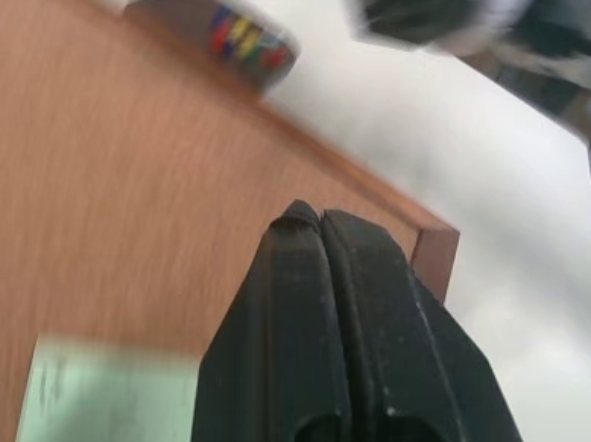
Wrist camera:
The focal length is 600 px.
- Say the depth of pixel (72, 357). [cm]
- 14.5 cm.
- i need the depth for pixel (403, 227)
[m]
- 0.274 m.
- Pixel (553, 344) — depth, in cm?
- 30.0 cm.
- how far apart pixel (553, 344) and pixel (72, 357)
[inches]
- 9.4 in.
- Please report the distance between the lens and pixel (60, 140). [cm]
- 19.3 cm.
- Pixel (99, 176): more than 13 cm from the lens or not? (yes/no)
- Yes.
